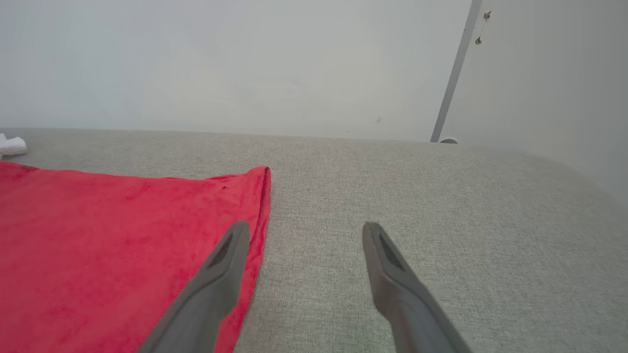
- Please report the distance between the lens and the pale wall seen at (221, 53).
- Around 0.457 m.
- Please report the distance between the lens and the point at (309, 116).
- Around 0.517 m.
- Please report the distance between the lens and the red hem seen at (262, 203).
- Around 0.212 m.
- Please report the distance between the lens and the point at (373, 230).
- Around 0.101 m.
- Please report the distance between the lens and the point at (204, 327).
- Around 0.067 m.
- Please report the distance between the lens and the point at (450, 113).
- Around 0.519 m.
